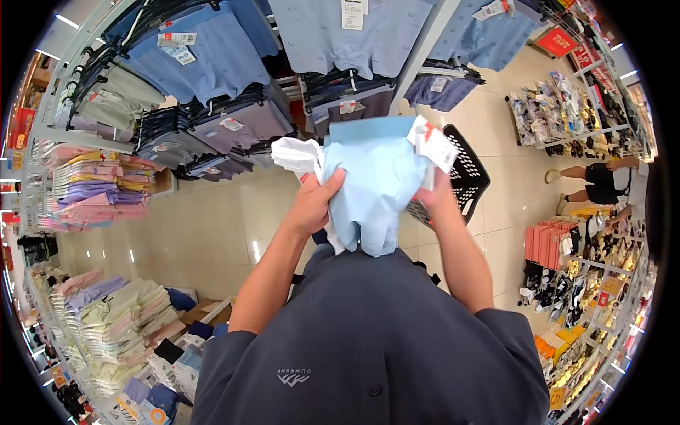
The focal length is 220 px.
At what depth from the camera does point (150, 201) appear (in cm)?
97.7

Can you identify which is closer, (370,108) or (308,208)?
(308,208)

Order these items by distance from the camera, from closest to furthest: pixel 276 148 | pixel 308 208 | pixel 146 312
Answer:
1. pixel 308 208
2. pixel 276 148
3. pixel 146 312

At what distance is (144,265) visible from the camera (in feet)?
4.169

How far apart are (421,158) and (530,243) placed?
1.900 m

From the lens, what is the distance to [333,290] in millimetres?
309

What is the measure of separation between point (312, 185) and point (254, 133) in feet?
1.942

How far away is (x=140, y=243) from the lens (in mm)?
1264

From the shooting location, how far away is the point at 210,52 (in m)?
0.340

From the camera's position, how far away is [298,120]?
95.1cm

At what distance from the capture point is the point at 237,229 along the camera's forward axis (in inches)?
57.69

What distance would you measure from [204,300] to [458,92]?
6.821 ft

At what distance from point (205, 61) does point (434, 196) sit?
57.6cm

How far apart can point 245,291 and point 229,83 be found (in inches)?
20.62

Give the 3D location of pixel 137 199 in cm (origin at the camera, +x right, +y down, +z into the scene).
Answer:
(-115.7, -7.0, 91.8)

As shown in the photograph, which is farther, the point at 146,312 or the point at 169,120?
the point at 146,312

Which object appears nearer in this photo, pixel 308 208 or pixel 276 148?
pixel 308 208

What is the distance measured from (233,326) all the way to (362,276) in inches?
9.61

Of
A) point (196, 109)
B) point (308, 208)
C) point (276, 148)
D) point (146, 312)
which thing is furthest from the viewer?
point (146, 312)

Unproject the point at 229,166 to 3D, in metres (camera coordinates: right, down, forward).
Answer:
(-0.548, -0.238, 1.085)

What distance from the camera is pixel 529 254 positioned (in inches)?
50.14

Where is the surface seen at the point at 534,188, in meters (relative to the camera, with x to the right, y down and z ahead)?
(1.763, -0.189, 1.251)

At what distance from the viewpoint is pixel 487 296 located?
0.289 meters
